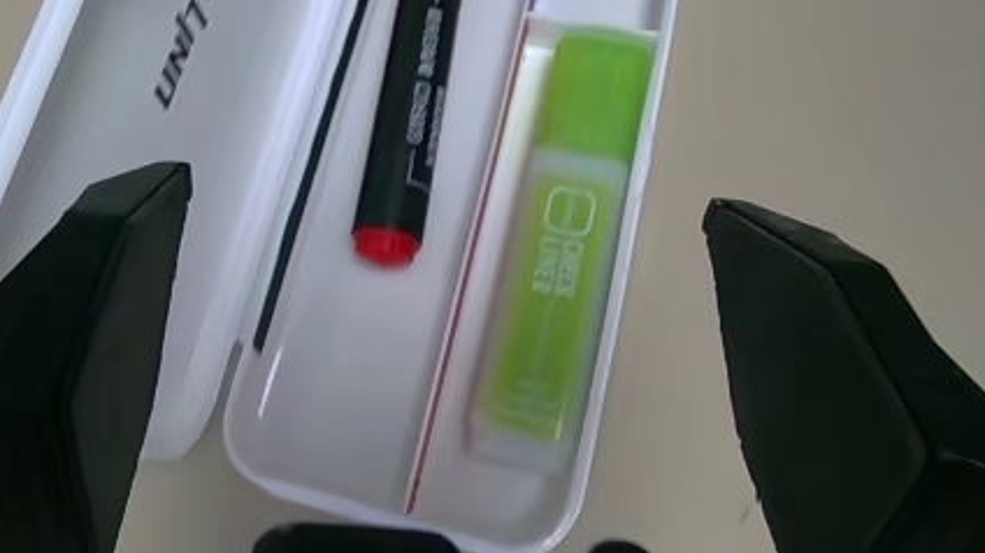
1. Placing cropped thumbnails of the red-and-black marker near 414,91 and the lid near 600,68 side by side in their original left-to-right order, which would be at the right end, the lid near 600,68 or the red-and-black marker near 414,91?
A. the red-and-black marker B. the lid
B
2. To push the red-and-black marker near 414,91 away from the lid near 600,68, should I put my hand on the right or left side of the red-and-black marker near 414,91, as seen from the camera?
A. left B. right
B
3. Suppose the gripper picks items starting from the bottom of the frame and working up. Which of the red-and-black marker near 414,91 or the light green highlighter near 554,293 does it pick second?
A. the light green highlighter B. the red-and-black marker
B
